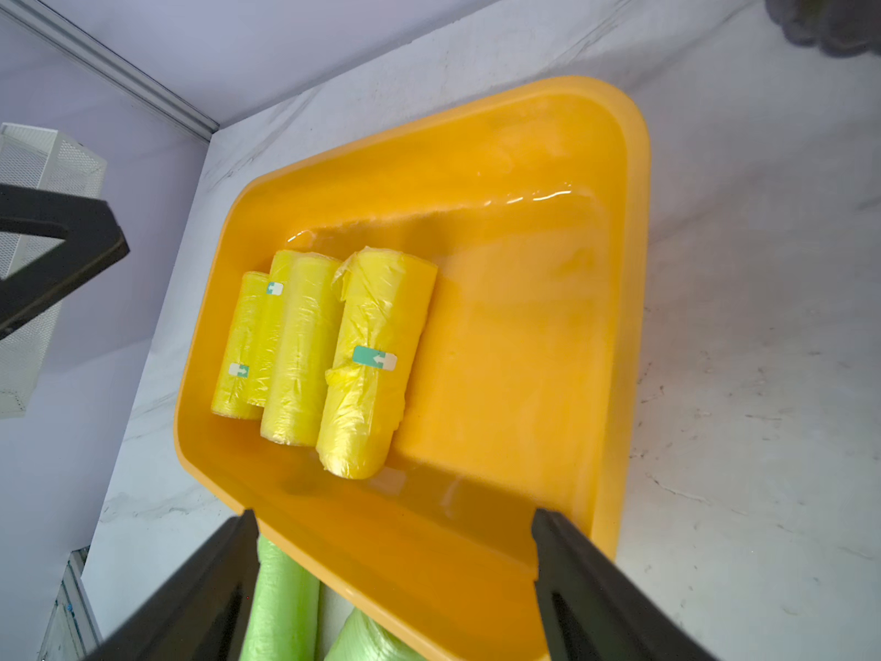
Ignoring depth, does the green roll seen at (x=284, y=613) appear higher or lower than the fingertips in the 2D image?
Lower
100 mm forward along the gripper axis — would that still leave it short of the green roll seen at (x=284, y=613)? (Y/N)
N
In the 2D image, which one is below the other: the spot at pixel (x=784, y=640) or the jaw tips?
The spot at pixel (x=784, y=640)
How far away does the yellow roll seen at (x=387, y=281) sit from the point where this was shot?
243 mm
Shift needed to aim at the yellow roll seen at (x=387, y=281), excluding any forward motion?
Left 4 mm / up 2 mm
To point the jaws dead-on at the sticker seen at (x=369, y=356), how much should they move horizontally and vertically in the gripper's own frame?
Left 15 mm / down 36 mm
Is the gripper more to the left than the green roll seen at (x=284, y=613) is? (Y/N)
N
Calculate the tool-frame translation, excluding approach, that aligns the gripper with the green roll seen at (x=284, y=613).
Left 73 mm / down 187 mm
